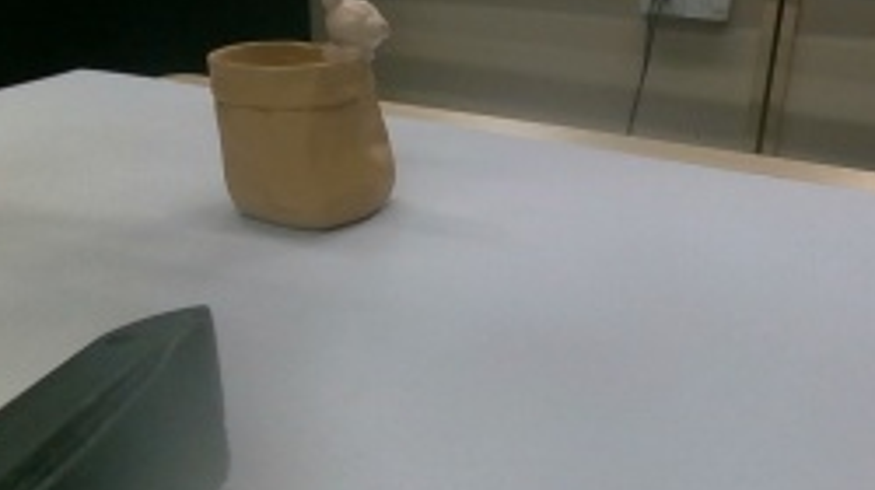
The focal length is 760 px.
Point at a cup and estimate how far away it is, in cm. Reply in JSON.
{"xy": [306, 141], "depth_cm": 34.5}
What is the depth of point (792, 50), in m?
1.429
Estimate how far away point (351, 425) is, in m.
0.237
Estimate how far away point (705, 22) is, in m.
1.459
